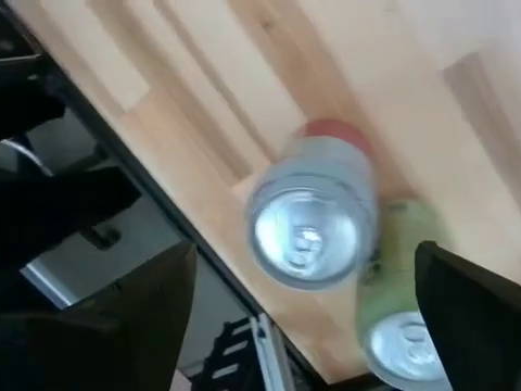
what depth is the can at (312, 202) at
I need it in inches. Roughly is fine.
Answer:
6 in
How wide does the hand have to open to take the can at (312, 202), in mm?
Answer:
63 mm
